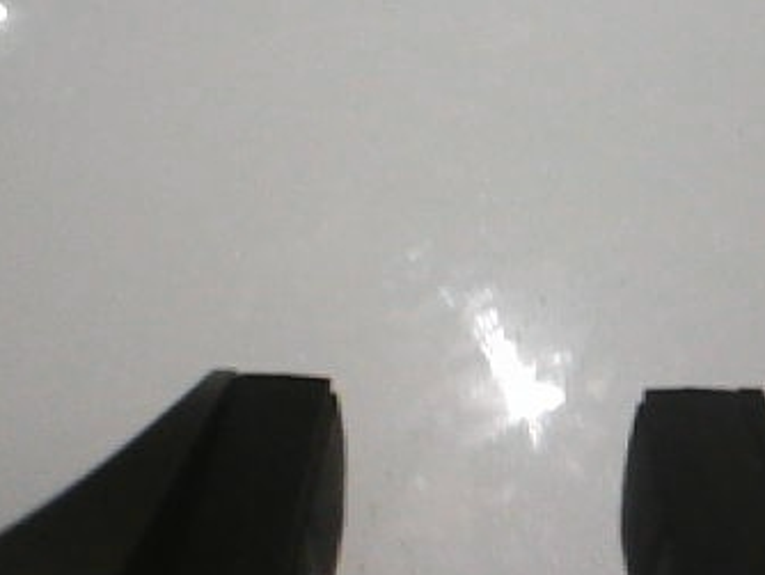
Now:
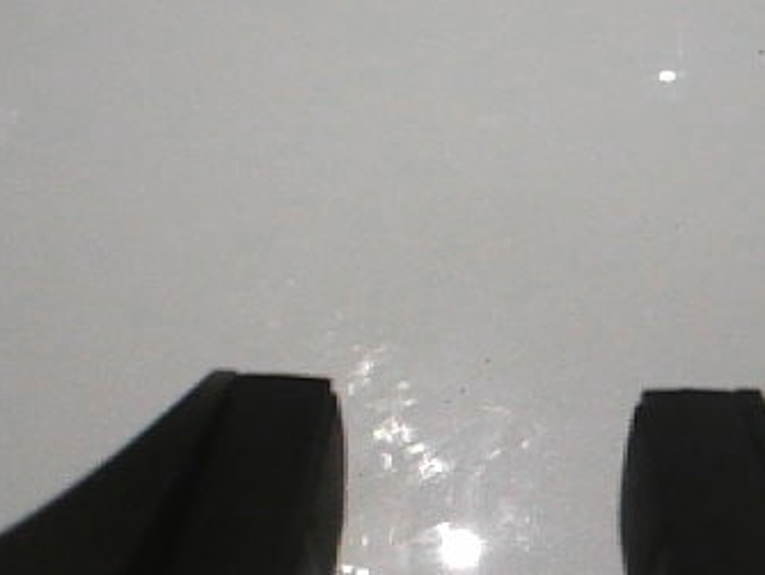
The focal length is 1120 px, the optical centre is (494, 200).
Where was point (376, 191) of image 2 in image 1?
[407, 118]
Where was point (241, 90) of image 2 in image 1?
[252, 14]
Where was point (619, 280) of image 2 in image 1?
[679, 201]
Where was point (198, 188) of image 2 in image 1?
[215, 130]
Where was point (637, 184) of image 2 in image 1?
[692, 88]
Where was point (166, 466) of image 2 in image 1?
on the gripper
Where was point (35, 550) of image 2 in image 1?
on the gripper
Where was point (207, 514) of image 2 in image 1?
on the gripper
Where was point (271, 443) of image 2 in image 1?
on the gripper
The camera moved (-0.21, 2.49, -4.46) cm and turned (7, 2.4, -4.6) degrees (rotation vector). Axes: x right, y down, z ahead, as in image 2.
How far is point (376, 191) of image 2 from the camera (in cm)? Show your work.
In image 1: (407, 118)
Lens distortion: small
Corrected for the turn = (407, 118) rotated by (-7, -2.4, 4.6) degrees = (361, 246)
Shift in y = 246 - 191 = 55 px
Pixels from centre = 246 - 200 = 46 px
Depth = (focal length * move down - pixels from centre * move ahead) / shift = (1120 * 2.49 - 46 * (-4.46)) / 55 = (2788.8 - (-205.16)) / 55 = 2993.96 / 55 = 54.4 cm
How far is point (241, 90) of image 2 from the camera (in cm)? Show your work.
In image 1: (252, 14)
Lens distortion: small
Corrected for the turn = (252, 14) rotated by (-7, -2.4, 4.6) degrees = (216, 131)
Shift in y = 131 - 90 = 41 px
Pixels from centre = 131 - 200 = -69 px
Depth = (focal length * move down - pixels from centre * move ahead) / shift = (1120 * 2.49 - (-69) * (-4.46)) / 41 = (2788.8 - 307.74) / 41 = 2481.06 / 41 = 60.5 cm
